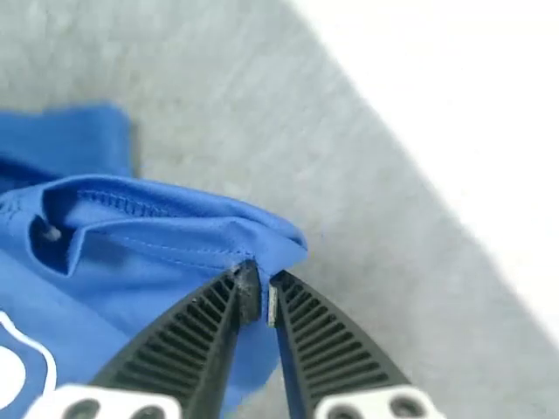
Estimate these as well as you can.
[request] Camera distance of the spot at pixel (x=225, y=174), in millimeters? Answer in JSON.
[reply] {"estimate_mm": 333}
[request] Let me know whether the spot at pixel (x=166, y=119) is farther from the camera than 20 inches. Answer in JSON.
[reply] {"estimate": false}
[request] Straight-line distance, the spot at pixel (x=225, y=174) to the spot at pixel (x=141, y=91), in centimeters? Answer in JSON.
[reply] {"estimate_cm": 9.7}
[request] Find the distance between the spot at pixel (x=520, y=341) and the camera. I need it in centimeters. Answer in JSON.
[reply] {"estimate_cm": 39.9}
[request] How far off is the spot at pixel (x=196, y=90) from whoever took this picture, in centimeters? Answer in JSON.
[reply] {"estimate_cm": 34.3}
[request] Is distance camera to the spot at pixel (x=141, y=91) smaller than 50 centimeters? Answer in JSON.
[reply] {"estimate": true}
